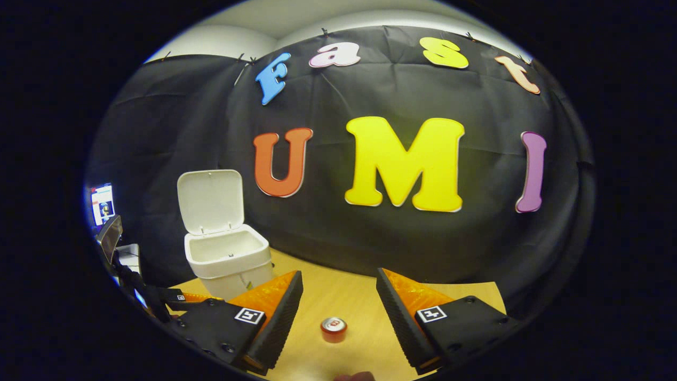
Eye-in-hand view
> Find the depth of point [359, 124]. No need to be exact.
47cm
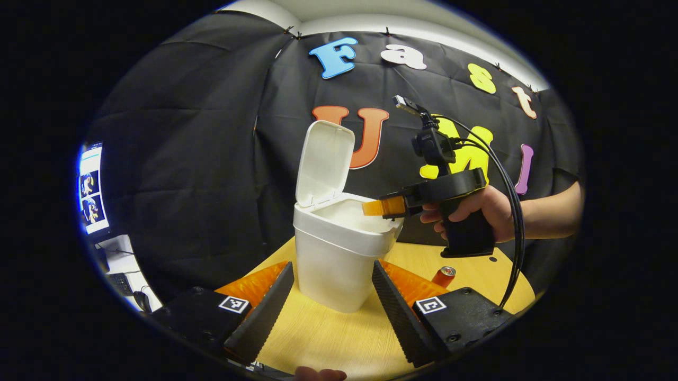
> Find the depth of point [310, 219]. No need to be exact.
27cm
